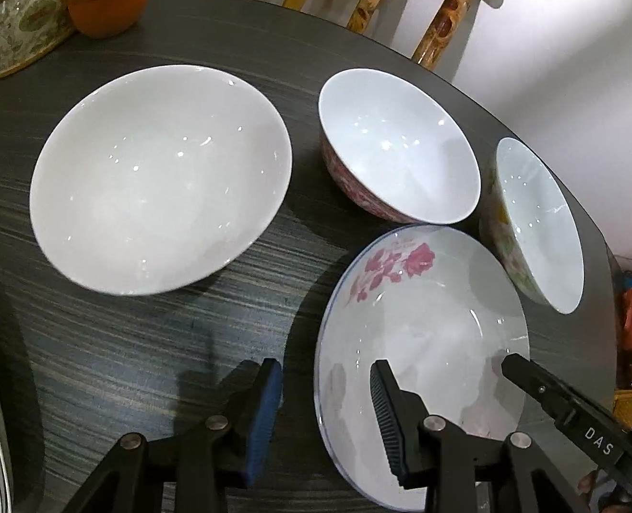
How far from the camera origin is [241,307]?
0.145m

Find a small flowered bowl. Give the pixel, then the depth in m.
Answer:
[541,224], 0.221 m

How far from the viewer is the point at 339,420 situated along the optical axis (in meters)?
0.124

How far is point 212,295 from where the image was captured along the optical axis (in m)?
0.141

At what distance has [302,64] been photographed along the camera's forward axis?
218 millimetres

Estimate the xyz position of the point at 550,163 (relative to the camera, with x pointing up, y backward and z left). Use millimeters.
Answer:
(250, -530, -572)

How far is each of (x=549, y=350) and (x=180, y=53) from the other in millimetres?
455

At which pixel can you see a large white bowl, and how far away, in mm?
(161, 177), 129 mm

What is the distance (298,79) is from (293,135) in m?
0.067

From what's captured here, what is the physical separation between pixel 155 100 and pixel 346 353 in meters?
0.160

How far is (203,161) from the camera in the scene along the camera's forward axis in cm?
12.9

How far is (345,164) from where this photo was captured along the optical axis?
0.424ft

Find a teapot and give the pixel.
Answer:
(17, 19)

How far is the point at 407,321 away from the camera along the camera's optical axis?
167 millimetres

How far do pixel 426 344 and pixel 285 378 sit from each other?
90mm

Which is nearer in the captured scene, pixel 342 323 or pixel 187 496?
pixel 187 496

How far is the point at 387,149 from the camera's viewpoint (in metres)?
0.188

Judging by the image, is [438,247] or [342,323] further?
[438,247]

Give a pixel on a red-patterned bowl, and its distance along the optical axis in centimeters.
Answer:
(397, 144), 18.8 centimeters

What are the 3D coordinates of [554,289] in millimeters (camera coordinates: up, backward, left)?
(-22, -193, -206)
